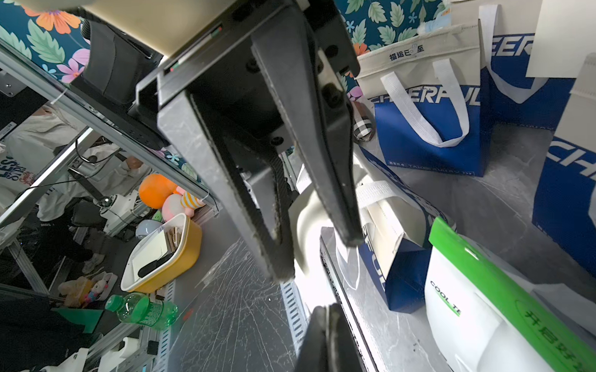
> Would you say the point at (208,233) or the point at (204,156) is farther from the camera?
Options: the point at (208,233) | the point at (204,156)
the point at (208,233)
> Would you say the point at (480,322) or the point at (118,340) is farther from the camera?
Options: the point at (480,322) | the point at (118,340)
the point at (118,340)
> Would you say the point at (454,52) or the point at (239,345) is farther from the camera?
Options: the point at (239,345) | the point at (454,52)
the point at (239,345)
> How far off is the point at (403,57) from whoever took this picture?
Options: 36.8 cm | 77.1 cm
36.8 cm
